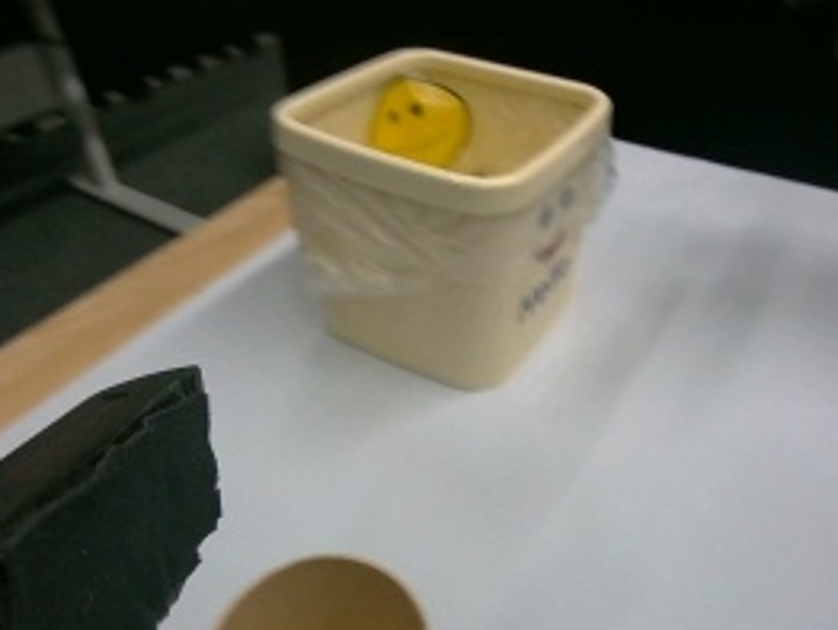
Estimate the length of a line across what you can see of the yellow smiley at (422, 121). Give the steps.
Actual size ≈ 6.4 cm
Endpoints: (379, 109), (468, 134)
Size in pixels = √((468 − 379)² + (134 − 109)²) = 92 px
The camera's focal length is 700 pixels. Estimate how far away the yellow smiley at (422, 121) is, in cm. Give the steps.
Distance from the camera = focal length × actual size ÷ size in pixels = 700 × 6.4 ÷ 92 = 48.7 cm
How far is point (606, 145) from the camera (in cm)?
43.1
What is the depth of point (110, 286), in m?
0.553
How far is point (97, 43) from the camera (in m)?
2.135
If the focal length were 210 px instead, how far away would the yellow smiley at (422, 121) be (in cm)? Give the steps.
Distance from the camera = focal length × actual size ÷ size in pixels = 210 × 6.4 ÷ 92 = 14.6 cm
